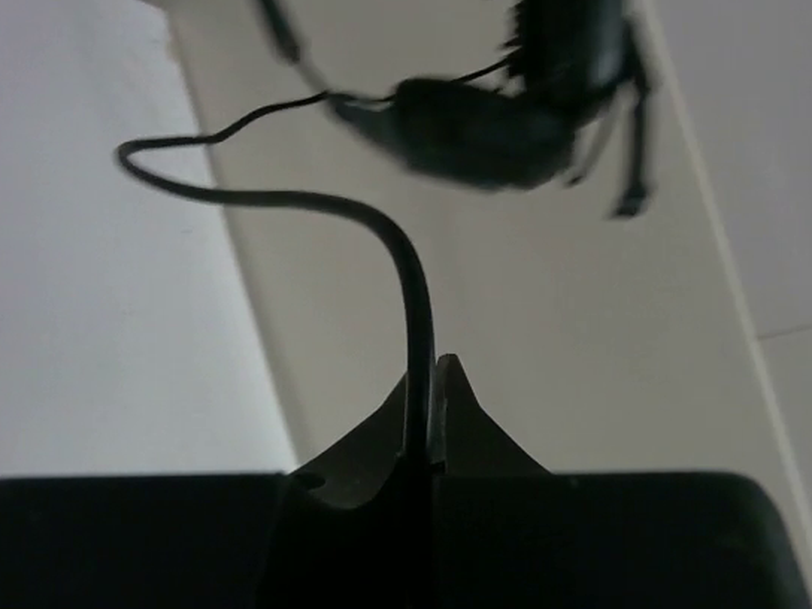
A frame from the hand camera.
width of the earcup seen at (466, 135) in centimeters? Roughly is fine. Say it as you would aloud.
four centimetres
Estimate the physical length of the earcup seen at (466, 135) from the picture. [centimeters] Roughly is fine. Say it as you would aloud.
eight centimetres
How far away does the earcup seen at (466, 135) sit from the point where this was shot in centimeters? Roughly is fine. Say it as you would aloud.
twenty-six centimetres
